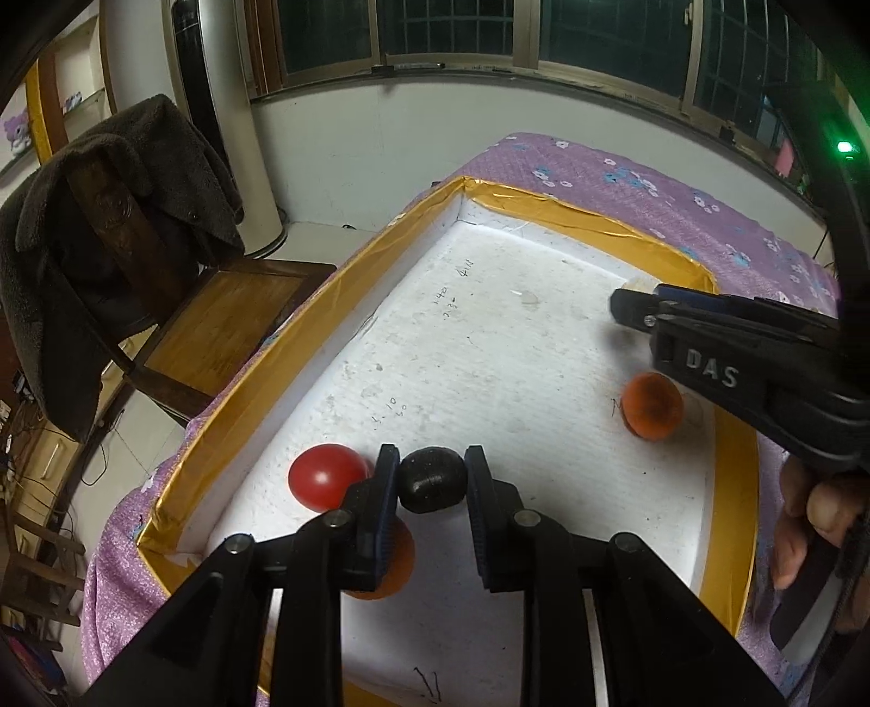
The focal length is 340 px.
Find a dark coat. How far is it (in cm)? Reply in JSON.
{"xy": [175, 168], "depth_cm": 47.5}
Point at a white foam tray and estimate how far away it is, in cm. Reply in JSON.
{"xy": [490, 348], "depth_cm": 18.0}
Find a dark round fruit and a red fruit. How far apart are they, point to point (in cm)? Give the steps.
Dark round fruit: at (433, 480), depth ≈ 10.3 cm
Red fruit: at (325, 476), depth ≈ 10.9 cm
Difference across the image ≈ 3.8 cm
Depth difference = 10.9 - 10.3 = 0.6 cm
Straight-line distance = √(difference across the image² + depth difference²) = √(3.8² + 0.6²) = 3.8 cm
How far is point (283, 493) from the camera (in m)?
0.129
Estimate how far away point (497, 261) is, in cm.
22.5
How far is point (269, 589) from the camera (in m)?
0.062
